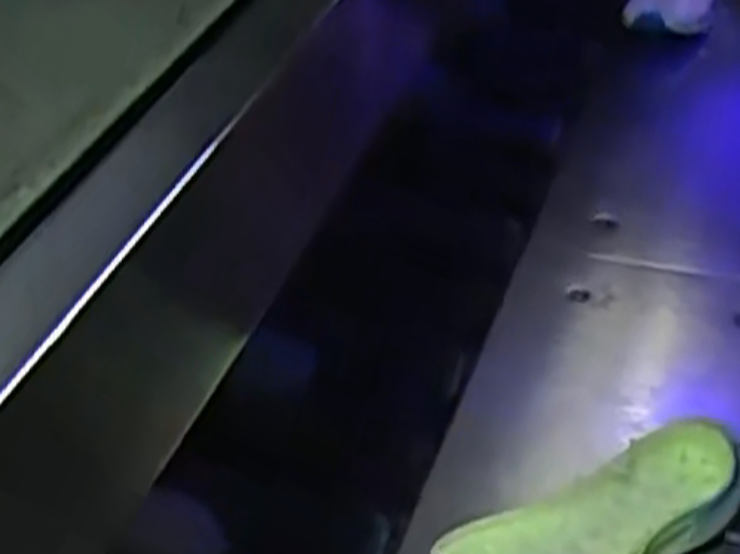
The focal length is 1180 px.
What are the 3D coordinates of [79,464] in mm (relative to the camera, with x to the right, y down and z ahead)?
(-214, 138, 870)

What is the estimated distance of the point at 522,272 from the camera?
1037 mm

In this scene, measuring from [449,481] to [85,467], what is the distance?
26.8 centimetres

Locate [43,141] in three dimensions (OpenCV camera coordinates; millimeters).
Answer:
(-136, -56, 486)

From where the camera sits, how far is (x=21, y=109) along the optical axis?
512 mm

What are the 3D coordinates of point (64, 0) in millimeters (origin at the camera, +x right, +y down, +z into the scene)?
(-156, -142, 596)

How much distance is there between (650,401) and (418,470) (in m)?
0.249

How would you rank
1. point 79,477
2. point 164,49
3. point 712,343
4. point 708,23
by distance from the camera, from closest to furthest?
1. point 164,49
2. point 79,477
3. point 712,343
4. point 708,23

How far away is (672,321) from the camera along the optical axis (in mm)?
997

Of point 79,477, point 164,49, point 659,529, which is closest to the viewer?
point 164,49

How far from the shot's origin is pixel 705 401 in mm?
922

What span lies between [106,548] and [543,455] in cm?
33.2

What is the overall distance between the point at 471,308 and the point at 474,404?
32.8 cm

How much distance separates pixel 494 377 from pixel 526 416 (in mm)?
40

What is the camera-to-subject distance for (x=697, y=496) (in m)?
0.815

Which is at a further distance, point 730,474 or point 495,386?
point 495,386

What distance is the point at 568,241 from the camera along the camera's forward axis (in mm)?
1089

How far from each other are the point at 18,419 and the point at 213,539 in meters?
0.166

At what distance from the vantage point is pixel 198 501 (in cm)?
87.9

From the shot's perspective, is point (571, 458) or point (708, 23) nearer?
point (571, 458)

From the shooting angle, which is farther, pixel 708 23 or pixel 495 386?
pixel 708 23

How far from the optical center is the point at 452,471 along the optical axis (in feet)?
2.798

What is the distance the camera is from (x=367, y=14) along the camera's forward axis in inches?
45.45
